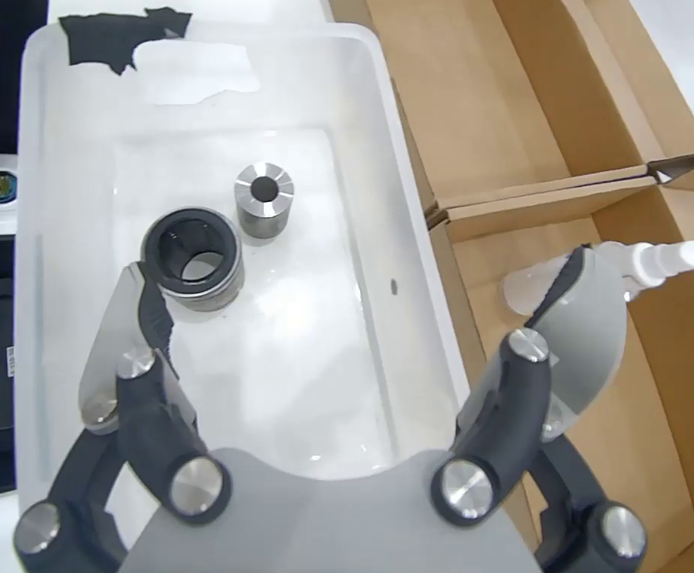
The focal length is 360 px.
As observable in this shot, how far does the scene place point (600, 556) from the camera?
0.068m

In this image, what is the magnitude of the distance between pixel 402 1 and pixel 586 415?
429mm

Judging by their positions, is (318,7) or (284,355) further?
(318,7)

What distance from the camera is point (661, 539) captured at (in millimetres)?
303

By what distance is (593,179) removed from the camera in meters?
0.265

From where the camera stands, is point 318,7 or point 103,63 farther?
point 318,7

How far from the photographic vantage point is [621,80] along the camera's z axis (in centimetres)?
39.8

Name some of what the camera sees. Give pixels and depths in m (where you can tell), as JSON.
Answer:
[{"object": "silver metal cylinder", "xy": [262, 200], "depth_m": 0.225}, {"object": "black ring", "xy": [194, 255]}, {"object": "clear plastic tray", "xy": [203, 37]}, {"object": "white spray bottle", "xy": [661, 259], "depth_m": 0.186}]

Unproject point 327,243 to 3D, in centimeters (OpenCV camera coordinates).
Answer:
(-1.8, -3.4, 28.3)

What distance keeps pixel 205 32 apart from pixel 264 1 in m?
0.176

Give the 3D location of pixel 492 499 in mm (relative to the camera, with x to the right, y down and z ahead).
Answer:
(22, 33, 59)

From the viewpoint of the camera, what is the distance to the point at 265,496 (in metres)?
0.062

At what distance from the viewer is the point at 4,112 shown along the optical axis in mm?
438

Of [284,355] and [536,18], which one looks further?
[536,18]

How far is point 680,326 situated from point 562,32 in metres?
0.288

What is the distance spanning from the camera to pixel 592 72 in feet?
0.975

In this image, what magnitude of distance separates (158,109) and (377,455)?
11.30 inches

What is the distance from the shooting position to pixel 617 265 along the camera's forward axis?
20.5 cm
